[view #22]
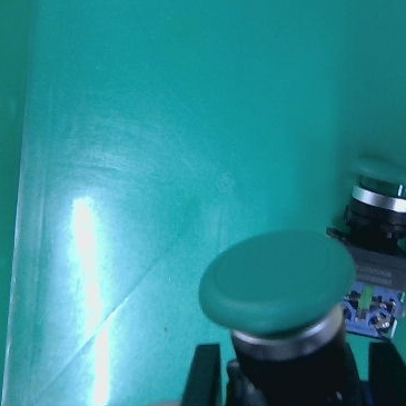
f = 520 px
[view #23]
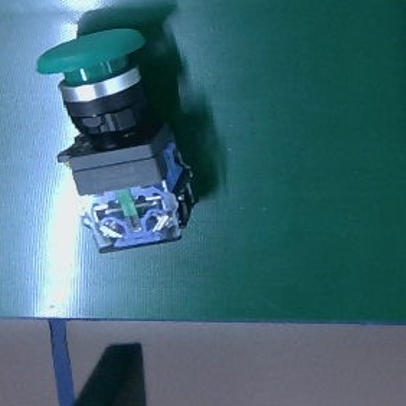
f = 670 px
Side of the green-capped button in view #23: left.
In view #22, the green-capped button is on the right.
